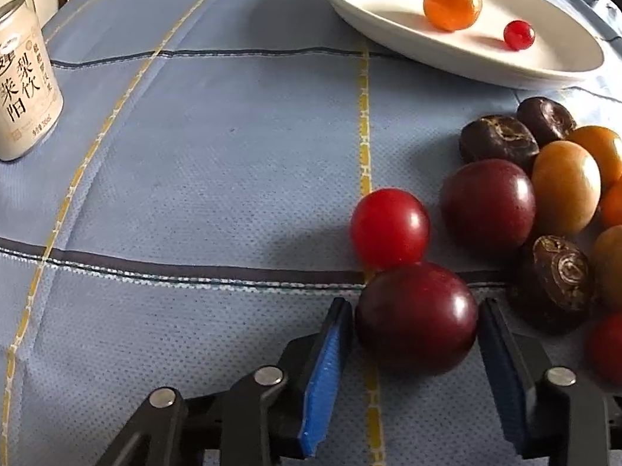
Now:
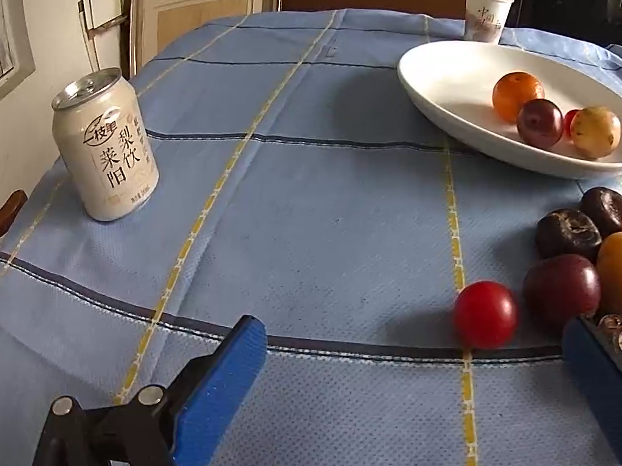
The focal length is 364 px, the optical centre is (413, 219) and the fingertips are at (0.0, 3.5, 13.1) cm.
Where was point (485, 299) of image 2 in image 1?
[388, 211]
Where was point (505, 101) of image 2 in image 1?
[436, 6]
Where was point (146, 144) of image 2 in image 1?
[48, 71]
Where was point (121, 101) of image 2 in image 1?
[21, 28]
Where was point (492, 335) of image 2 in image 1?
[395, 254]
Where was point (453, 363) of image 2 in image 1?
[352, 289]
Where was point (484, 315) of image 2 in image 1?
[385, 230]
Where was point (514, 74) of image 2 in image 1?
out of view
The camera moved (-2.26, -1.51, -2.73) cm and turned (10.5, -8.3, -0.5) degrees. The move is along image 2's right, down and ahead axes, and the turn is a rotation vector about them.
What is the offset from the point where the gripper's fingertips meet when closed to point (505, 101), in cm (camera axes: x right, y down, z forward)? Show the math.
In image 1: (436, 6)
Lens distortion: too large to triangulate
Depth by eye: about 29.4 cm
Right of the camera: about 7.9 cm
Down from the camera: about -10.1 cm
From the fingertips = (right, down, depth) - fingertips = (7.9, -10.1, 29.4) - (0.0, 3.5, 13.1) = (7.9, -13.6, 16.3) cm
Would closing now pinch that exact spot? no
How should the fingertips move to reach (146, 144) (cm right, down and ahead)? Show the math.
In image 1: (48, 71)
Lens distortion: too large to triangulate
Depth by eye: about 19.6 cm
Right of the camera: about -18.3 cm
Down from the camera: about -5.1 cm
From the fingertips = (right, down, depth) - fingertips = (-18.3, -5.1, 19.6) - (0.0, 3.5, 13.1) = (-18.3, -8.6, 6.5) cm
Would closing now pinch that exact spot? no
